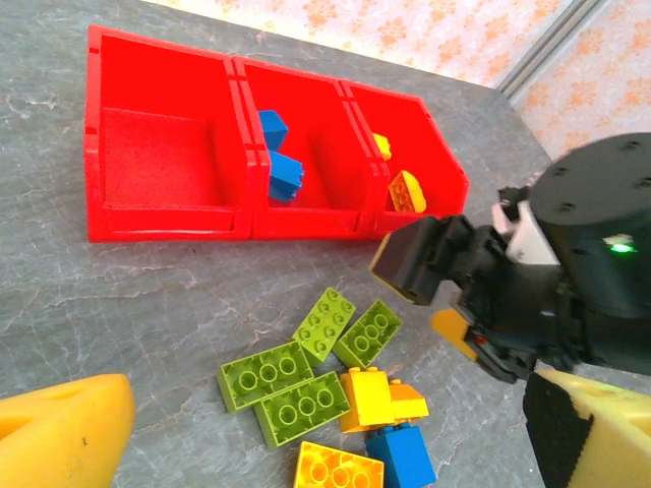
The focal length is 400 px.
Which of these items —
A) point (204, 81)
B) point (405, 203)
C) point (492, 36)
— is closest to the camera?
point (204, 81)

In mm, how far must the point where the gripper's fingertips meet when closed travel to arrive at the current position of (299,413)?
208

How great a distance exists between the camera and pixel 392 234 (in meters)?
0.301

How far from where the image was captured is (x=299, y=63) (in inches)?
22.81

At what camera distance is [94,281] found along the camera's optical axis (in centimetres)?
29.5

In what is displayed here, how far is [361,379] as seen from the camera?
12.01 inches

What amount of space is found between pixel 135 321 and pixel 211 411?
0.085m

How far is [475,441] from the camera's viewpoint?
35.3 cm

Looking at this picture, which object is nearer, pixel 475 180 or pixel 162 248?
pixel 162 248

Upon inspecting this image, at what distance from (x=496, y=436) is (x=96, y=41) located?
485 millimetres

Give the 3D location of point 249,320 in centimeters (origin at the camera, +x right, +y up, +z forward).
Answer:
(-5.8, -6.2, 32.8)

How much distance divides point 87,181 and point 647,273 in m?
0.312

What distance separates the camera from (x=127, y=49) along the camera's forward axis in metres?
0.341

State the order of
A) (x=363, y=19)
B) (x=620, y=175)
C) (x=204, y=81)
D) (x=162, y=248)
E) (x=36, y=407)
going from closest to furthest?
(x=36, y=407) → (x=620, y=175) → (x=162, y=248) → (x=204, y=81) → (x=363, y=19)

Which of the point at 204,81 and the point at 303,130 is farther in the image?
the point at 303,130

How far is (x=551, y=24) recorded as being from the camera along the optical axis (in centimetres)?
78.1

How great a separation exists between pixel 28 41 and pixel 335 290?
391 millimetres

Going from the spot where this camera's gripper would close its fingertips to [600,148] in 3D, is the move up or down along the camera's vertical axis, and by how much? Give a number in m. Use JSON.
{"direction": "up", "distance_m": 0.078}

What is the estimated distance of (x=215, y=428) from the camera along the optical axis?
0.899 ft

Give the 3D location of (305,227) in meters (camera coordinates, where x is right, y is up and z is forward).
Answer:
(-0.013, 0.016, 0.360)

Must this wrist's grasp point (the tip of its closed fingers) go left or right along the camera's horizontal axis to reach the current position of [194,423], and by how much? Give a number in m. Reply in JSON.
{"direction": "left", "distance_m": 0.087}

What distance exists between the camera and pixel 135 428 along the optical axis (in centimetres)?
25.5

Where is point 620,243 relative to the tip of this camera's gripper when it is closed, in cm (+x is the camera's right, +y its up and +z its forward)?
(11.2, 3.5, 5.6)

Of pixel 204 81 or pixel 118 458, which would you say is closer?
pixel 118 458

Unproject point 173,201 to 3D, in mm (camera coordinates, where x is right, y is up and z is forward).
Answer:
(-132, 39, 358)

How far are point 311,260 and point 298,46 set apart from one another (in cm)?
38.4

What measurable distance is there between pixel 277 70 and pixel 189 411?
1.055 ft
